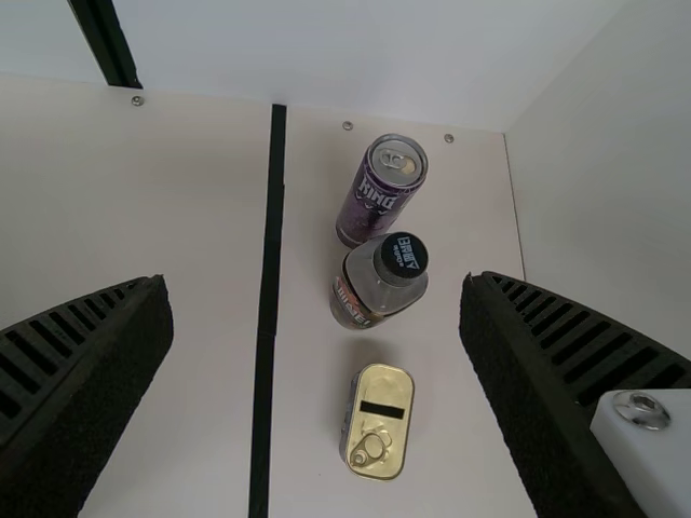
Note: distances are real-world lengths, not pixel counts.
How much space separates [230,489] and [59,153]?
0.40 metres

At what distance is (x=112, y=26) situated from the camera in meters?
0.43

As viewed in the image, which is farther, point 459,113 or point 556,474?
point 459,113

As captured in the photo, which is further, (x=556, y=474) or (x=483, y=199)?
(x=483, y=199)

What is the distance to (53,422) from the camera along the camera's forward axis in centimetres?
6.3

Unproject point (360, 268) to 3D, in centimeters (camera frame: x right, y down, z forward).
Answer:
(1.1, 0.8, 35.0)

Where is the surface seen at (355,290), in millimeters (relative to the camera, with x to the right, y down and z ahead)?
(8, 27, 357)

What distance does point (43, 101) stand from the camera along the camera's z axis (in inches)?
18.93

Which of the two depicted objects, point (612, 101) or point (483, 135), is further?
point (483, 135)

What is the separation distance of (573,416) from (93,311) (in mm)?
94

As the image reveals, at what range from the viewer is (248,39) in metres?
0.45

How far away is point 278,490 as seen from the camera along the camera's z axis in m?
0.40

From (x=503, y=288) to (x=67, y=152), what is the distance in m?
0.52

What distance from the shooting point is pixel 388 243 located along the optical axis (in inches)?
12.76

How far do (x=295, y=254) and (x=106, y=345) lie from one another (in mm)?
401

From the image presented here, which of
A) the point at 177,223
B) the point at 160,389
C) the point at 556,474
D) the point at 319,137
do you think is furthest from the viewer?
the point at 319,137

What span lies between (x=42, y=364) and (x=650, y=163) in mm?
449

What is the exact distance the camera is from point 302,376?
438 millimetres

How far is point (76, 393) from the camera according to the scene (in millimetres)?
69

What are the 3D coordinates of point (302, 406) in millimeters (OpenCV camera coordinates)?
(-44, 150, 429)

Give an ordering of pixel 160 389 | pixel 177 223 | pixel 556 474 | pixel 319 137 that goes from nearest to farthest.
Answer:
1. pixel 556 474
2. pixel 160 389
3. pixel 177 223
4. pixel 319 137

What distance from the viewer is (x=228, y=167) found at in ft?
1.64

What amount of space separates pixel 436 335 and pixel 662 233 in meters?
0.23
